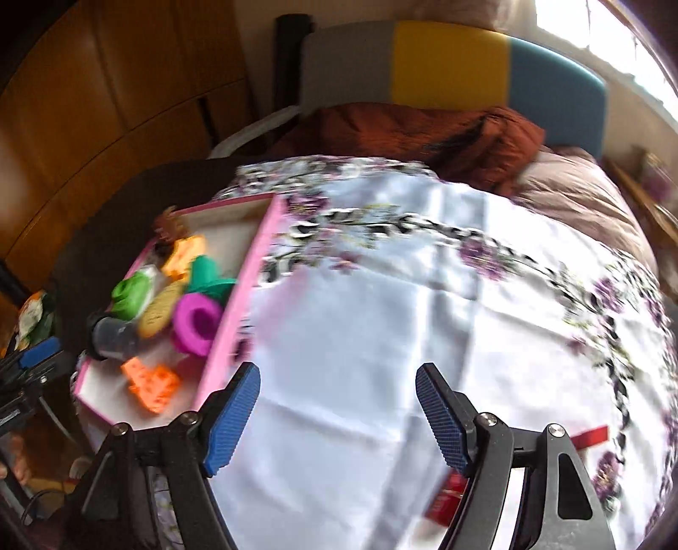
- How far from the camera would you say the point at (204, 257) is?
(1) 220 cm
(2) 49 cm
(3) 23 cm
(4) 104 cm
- (3)
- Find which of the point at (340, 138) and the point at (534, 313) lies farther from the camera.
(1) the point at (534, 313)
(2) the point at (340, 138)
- (2)
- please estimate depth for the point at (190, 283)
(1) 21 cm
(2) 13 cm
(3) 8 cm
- (1)
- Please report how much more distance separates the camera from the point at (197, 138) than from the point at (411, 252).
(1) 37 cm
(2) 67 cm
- (2)
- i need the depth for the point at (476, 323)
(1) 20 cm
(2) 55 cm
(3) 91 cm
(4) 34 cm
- (1)
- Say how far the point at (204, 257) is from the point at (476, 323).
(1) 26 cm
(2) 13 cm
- (1)
